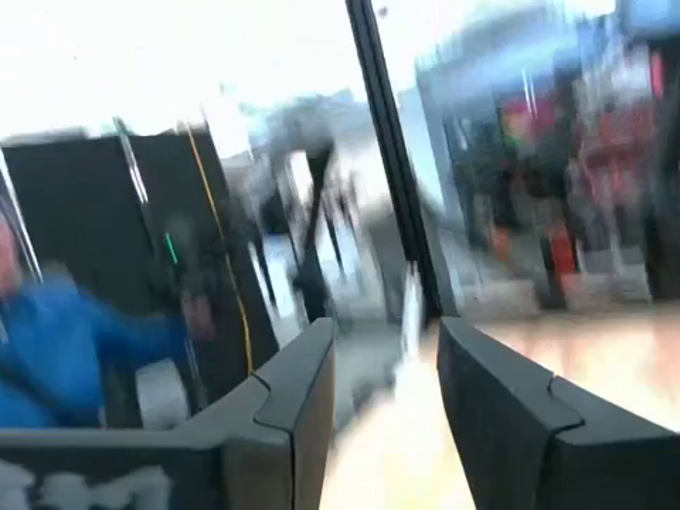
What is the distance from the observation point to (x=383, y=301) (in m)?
0.971

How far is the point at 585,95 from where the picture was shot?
0.652 m

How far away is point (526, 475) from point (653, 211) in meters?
0.721

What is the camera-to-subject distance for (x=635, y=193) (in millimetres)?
649

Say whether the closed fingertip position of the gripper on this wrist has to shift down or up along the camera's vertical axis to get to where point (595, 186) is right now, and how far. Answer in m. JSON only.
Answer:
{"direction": "up", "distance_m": 0.120}

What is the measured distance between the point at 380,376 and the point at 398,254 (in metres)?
0.317

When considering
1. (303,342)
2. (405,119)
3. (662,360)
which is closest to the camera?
(303,342)

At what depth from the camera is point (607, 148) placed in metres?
0.653

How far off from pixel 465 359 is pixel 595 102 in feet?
2.298

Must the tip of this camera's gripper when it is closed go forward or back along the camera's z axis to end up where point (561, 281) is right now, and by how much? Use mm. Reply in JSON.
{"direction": "forward", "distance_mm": 597}

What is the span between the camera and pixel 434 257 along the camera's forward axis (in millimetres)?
797

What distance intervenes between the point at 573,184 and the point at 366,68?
37.9 cm

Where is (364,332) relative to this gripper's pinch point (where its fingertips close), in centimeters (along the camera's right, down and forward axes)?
(3.6, 12.8, 76.7)

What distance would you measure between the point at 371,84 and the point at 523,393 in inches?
30.29

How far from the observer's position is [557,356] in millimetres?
577

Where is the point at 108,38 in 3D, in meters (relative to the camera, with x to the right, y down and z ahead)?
(-0.866, -0.807, 1.703)

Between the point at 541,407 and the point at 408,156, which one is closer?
the point at 541,407

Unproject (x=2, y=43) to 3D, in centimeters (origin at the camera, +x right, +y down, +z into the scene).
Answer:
(-117.8, -73.8, 158.6)

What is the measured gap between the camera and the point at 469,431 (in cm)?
8.4

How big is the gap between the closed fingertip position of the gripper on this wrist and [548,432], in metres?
0.054

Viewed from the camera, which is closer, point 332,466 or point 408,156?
point 332,466

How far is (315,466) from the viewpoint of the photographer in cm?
7.7

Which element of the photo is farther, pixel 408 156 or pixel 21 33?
pixel 21 33

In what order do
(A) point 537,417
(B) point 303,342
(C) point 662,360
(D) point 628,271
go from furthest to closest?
(D) point 628,271, (C) point 662,360, (B) point 303,342, (A) point 537,417

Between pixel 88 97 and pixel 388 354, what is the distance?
1638 millimetres

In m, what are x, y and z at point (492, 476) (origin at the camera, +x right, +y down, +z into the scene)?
(0.025, 0.037, 0.075)

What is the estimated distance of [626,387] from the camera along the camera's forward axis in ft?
1.538
